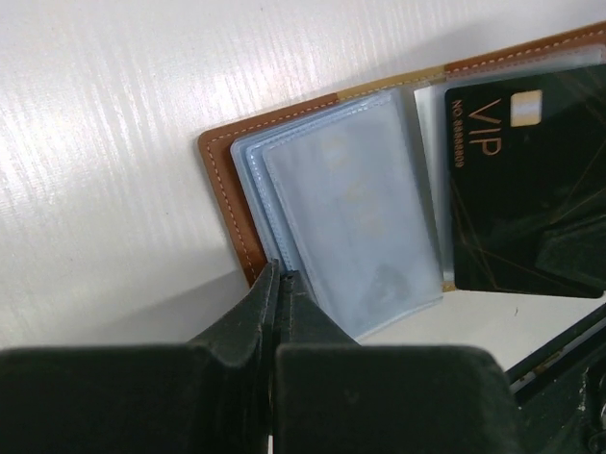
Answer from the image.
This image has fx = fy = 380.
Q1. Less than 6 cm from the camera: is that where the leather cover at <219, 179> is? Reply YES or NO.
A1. NO.

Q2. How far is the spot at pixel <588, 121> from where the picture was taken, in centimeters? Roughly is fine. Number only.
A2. 12

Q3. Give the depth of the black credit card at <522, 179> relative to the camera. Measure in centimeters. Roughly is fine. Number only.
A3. 14

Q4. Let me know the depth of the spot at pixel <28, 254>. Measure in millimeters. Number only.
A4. 120

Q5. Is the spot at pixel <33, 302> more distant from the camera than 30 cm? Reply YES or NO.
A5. NO.

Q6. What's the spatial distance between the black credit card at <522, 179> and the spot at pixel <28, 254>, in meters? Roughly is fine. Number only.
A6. 0.17

